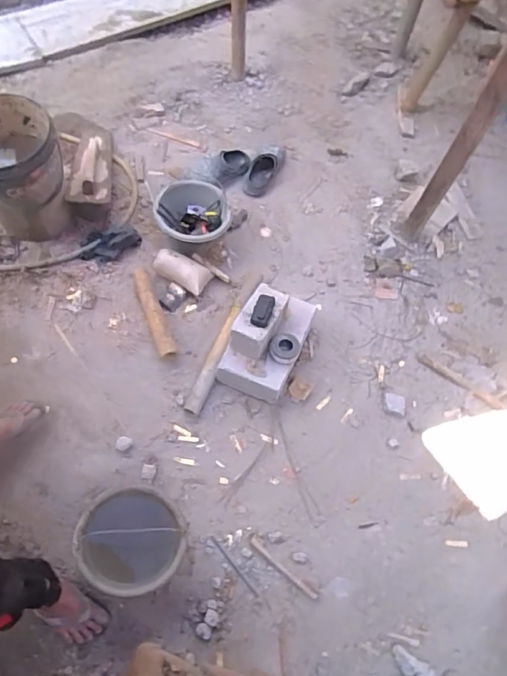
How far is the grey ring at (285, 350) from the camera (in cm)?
142.4
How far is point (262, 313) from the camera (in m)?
1.382
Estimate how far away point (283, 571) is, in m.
1.265
